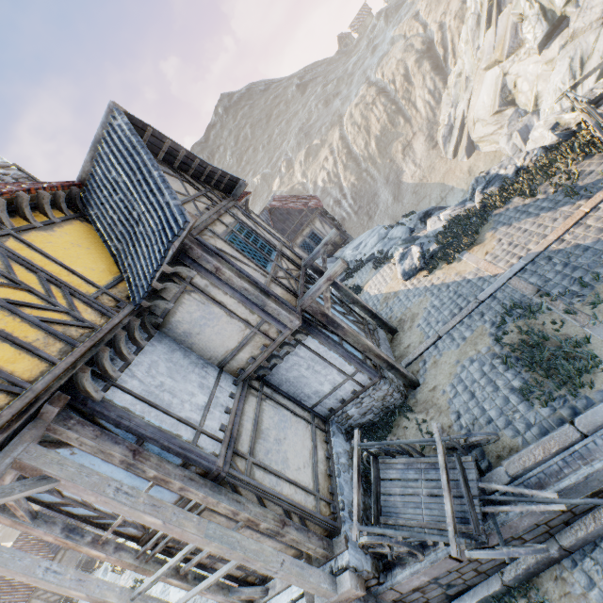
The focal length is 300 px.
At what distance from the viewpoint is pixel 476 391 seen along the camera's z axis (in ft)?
22.5

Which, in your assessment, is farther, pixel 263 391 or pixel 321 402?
pixel 321 402

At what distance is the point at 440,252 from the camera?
36.3 feet

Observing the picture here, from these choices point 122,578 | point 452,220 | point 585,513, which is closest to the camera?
point 585,513

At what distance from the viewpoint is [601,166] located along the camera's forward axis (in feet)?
25.7

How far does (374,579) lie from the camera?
5.82 m

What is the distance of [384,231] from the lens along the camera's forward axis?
53.6ft

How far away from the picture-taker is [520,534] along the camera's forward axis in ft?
18.3

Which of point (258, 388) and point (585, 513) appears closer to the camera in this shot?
point (585, 513)

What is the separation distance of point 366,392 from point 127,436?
5728mm

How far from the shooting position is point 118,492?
437 cm

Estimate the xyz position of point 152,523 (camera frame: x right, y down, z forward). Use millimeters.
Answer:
(-2233, 3317, 4508)

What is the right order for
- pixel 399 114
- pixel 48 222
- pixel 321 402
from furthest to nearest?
pixel 399 114 > pixel 321 402 > pixel 48 222

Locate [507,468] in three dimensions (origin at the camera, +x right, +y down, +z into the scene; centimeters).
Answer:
(363, 295, 532)

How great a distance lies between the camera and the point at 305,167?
208 feet

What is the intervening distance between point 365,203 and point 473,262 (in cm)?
3835

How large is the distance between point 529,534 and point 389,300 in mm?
8059

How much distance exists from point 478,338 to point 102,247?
9381mm

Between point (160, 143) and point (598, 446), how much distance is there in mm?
10712

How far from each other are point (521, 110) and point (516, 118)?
60 cm

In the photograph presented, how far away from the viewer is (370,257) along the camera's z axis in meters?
16.2

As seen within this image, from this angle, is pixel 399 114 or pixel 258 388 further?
pixel 399 114

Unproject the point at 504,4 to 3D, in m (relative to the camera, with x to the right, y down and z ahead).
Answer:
(18.36, -26.88, 27.27)
